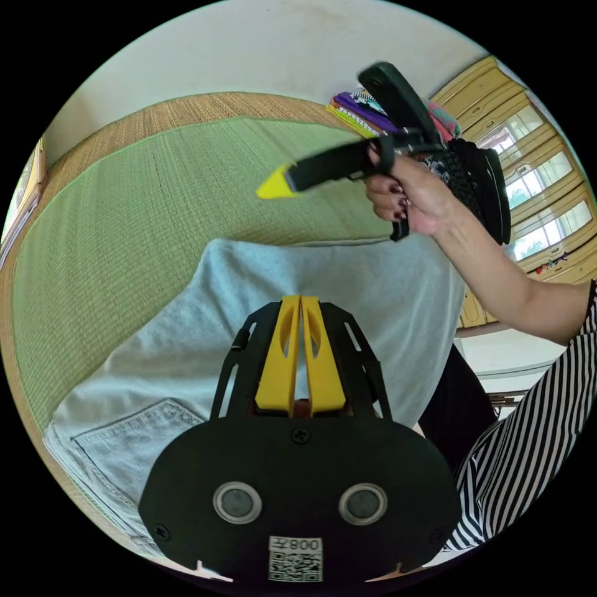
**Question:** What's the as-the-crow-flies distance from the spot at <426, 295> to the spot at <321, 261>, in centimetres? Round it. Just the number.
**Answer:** 25

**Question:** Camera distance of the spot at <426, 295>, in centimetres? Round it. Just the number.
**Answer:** 31

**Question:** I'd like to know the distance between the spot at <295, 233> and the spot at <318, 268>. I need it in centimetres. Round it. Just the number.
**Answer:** 7

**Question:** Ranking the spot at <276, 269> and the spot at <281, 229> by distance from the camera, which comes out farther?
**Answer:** spot at <281, 229>

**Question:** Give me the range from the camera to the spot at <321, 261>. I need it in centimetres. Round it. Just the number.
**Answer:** 23

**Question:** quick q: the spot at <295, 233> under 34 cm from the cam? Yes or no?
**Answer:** Yes.

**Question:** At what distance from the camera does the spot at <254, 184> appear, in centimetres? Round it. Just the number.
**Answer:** 24

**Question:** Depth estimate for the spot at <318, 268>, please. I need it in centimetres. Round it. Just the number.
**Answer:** 23

